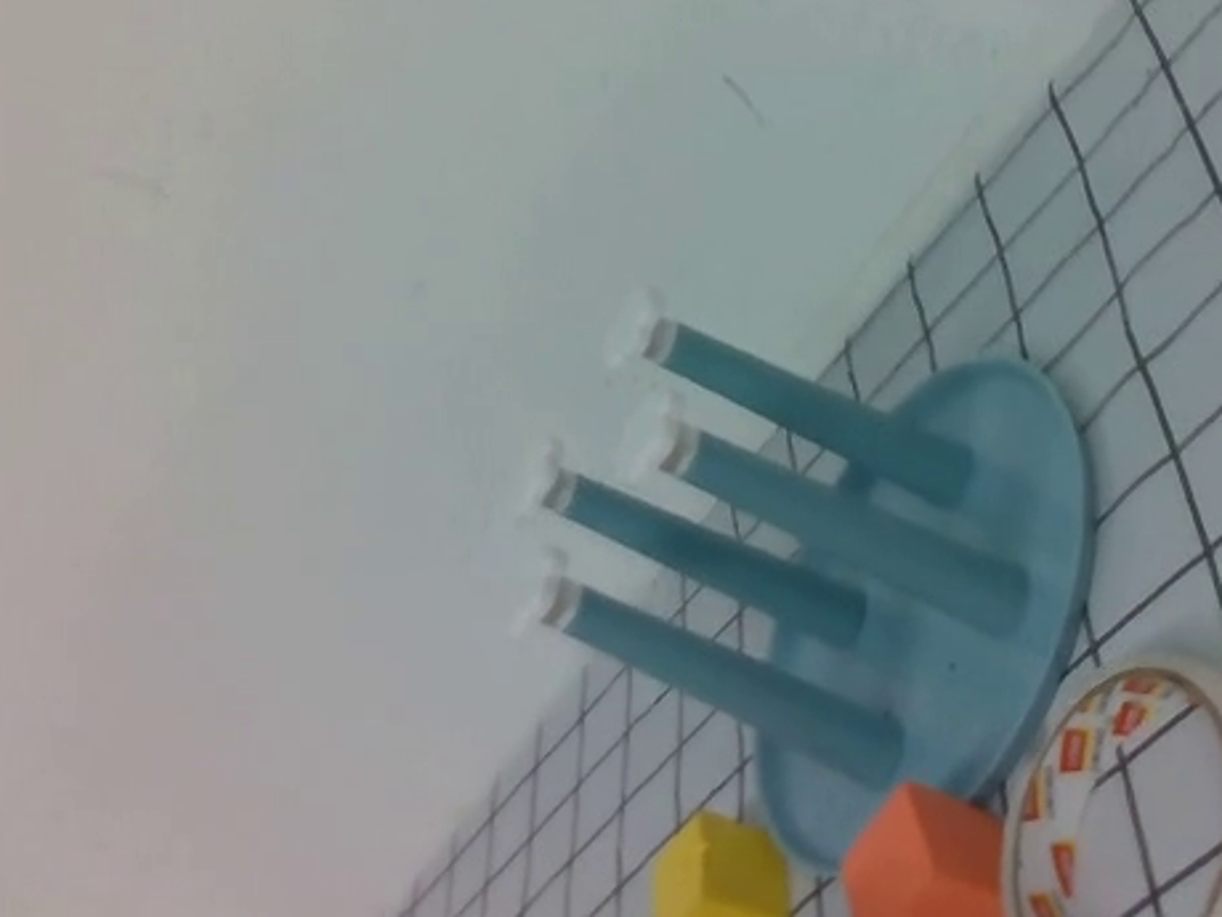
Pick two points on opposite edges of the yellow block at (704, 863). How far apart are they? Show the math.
True span ≈ 4.3 cm
Endpoints: (654, 863), (785, 863)
Apparent span = 785 − 654 = 131 px
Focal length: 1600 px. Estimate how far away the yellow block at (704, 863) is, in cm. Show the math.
Distance from the camera = focal length × true span ÷ apparent span = 1600 × 4.3 ÷ 131 = 52.5 cm
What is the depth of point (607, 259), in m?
0.612
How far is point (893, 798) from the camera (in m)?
0.429
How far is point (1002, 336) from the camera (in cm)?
53.7
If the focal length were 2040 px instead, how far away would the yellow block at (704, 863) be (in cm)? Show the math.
Distance from the camera = focal length × true span ÷ apparent span = 2040 × 4.3 ÷ 131 = 67.0 cm
